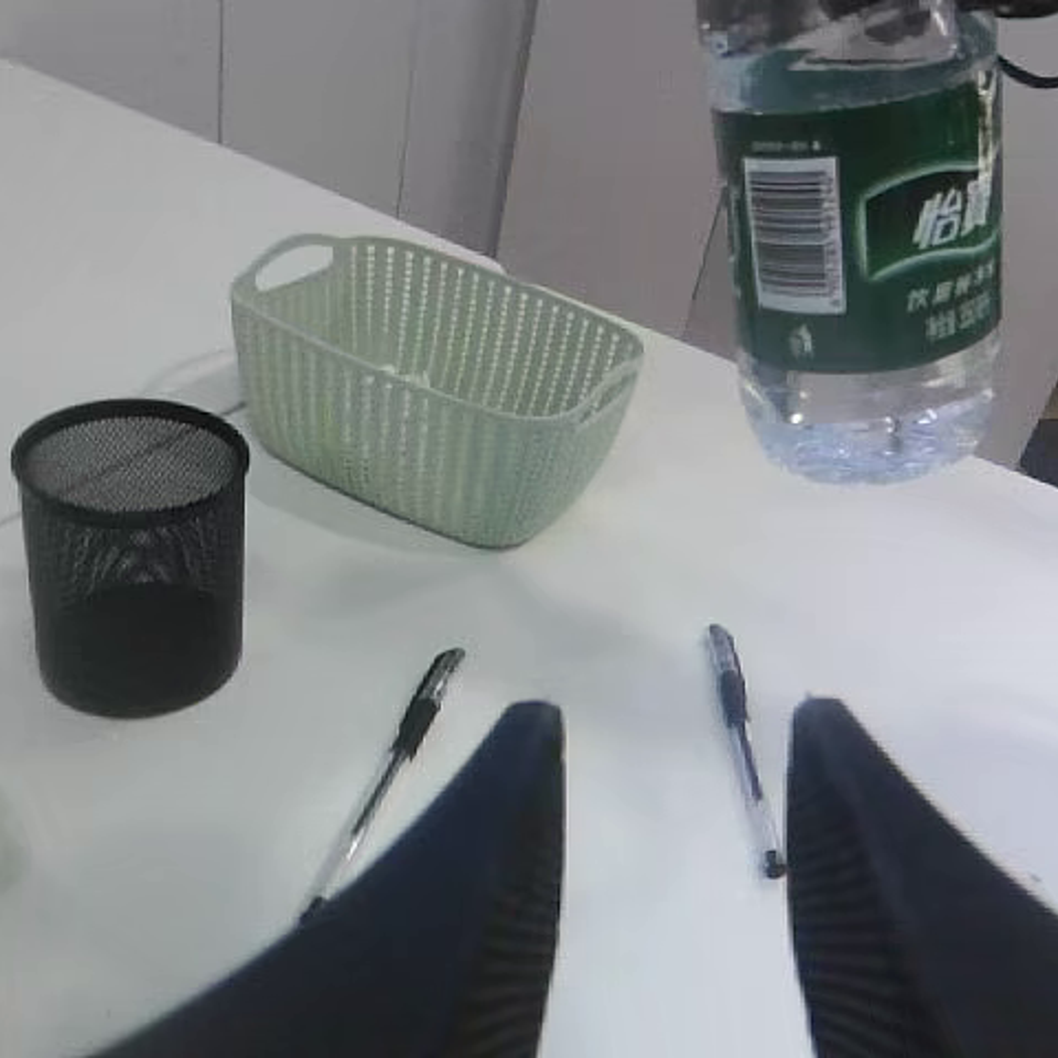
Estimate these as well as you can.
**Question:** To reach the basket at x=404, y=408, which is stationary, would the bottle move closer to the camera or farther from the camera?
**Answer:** farther

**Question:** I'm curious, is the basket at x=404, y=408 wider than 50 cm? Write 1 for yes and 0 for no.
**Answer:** 0

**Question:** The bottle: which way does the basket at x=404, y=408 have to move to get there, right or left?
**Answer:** right

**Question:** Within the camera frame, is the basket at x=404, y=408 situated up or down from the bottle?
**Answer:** down

